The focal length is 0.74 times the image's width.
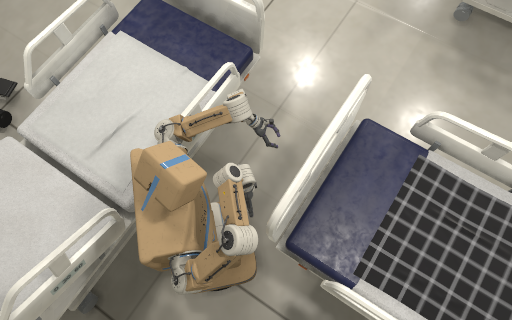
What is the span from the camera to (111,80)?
225.5cm

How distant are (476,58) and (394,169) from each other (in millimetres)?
1611

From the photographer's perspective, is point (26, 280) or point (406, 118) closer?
point (26, 280)

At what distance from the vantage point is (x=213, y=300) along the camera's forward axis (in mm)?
2392

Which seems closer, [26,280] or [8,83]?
[26,280]

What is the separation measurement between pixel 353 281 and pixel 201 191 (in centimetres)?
85.1

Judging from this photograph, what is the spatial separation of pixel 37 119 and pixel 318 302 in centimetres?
198.0

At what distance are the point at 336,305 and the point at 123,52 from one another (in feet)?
6.629

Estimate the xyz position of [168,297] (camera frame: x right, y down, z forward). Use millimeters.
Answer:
(-550, 864, 2409)

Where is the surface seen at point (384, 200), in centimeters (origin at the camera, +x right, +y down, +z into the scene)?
(64.5, 20.3, 192.4)

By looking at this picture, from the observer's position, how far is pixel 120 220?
6.011 ft

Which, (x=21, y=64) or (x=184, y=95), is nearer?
(x=184, y=95)

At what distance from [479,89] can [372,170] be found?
148.9 centimetres

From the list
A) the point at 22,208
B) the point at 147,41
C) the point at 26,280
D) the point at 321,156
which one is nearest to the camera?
the point at 26,280

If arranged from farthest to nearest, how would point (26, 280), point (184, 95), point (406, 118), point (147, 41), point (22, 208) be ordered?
point (406, 118) > point (147, 41) > point (184, 95) > point (22, 208) > point (26, 280)

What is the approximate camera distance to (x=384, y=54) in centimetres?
299.6

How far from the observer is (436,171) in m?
1.962

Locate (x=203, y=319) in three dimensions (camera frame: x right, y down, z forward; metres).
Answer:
(-0.323, 0.980, 2.355)

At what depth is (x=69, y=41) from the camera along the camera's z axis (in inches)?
88.07

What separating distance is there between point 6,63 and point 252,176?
2859mm

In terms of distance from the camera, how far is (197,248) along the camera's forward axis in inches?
51.89

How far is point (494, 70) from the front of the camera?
2907mm

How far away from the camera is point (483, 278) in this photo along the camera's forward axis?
176.9cm
